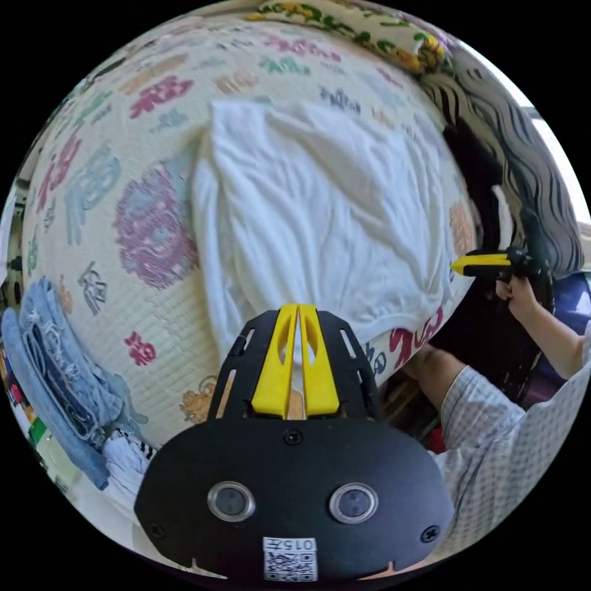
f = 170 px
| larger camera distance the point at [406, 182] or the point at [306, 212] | The point at [406, 182] |
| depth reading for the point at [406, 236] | 246 mm |
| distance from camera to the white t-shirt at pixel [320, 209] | 200 mm |
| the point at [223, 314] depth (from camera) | 196 mm |
